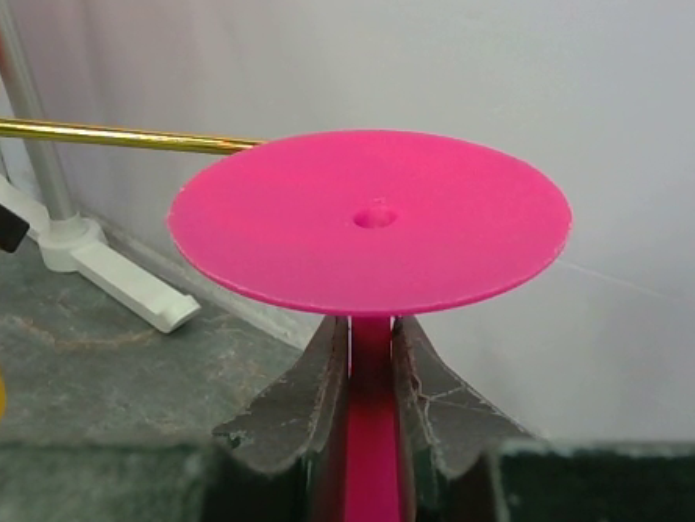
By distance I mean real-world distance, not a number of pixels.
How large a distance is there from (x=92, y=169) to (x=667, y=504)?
642 millimetres

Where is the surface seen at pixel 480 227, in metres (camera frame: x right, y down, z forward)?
(0.024, -0.006, 0.109)

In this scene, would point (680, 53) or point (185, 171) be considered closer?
point (680, 53)

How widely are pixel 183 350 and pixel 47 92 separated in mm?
305

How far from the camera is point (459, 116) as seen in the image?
340 millimetres

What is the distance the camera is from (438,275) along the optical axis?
0.323 ft

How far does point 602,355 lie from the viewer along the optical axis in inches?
13.66

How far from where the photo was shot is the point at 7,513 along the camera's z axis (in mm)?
33

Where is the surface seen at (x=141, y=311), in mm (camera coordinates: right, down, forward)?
(-172, 42, 518)

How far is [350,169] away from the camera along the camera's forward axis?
0.418ft

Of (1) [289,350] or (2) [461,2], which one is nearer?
(2) [461,2]

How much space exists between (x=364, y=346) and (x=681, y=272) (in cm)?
24.7

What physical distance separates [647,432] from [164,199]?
0.42m

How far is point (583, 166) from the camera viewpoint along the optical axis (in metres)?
0.31

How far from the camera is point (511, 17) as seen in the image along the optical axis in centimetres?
30.1

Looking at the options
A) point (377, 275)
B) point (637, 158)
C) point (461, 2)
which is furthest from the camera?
point (461, 2)

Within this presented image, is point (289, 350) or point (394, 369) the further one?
point (289, 350)

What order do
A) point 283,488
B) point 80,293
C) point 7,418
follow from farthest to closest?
point 80,293 > point 7,418 > point 283,488

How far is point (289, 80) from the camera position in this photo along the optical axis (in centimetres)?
40.4

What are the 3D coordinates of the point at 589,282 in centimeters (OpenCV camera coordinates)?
(13.5, 1.2, 33.4)

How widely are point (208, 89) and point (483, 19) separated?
0.742 feet

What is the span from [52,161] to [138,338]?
0.19 metres

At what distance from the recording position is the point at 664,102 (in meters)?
0.28
